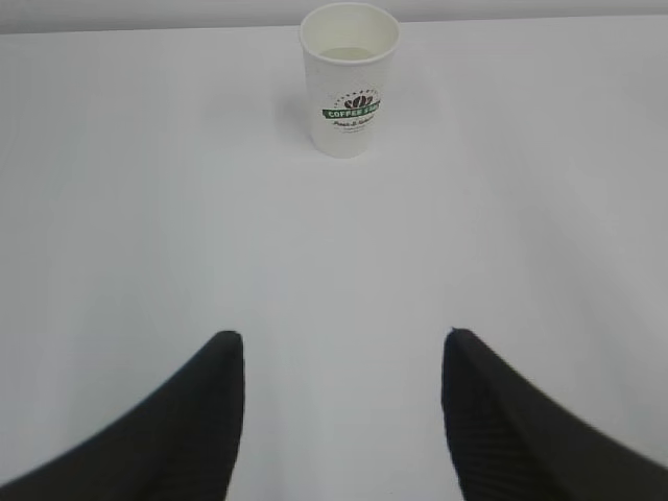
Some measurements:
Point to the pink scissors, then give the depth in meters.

I can't spot any pink scissors.

